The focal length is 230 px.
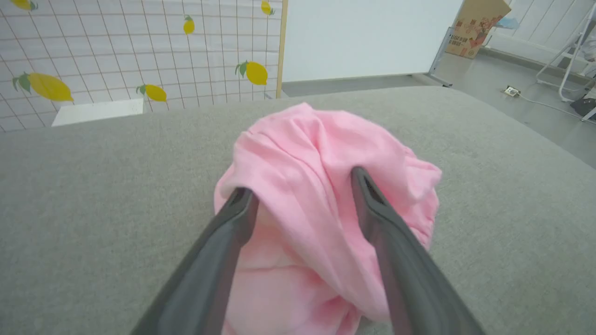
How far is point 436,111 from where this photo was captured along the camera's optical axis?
421 millimetres

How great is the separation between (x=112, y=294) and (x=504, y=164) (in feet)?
1.520

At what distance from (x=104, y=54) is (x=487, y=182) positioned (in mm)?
852

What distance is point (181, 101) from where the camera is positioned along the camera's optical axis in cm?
74.6

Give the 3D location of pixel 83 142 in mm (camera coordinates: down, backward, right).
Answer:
(-18, -240, -227)

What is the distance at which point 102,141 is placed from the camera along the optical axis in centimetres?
24.5

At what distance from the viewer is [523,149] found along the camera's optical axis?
14.59 inches

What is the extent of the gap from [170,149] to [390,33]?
49.03 inches

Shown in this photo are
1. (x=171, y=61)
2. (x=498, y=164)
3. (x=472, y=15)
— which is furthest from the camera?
(x=472, y=15)

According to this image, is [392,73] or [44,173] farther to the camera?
[392,73]

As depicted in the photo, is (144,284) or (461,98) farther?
(461,98)

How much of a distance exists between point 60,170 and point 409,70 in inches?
61.36

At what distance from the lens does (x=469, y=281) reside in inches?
7.29

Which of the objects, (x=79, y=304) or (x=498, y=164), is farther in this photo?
(x=498, y=164)

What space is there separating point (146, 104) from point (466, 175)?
2.692ft

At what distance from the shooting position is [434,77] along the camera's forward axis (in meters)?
1.421

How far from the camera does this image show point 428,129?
361mm

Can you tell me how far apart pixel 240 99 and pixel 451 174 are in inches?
27.73

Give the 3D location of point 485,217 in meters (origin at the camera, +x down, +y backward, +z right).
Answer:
(0.062, -0.239, 0.204)

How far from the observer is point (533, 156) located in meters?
0.357

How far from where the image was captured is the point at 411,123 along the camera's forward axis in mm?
368

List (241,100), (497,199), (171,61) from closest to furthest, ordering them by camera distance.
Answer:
(497,199)
(171,61)
(241,100)

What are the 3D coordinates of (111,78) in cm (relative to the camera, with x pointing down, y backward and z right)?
(-22.3, -62.4, -50.7)
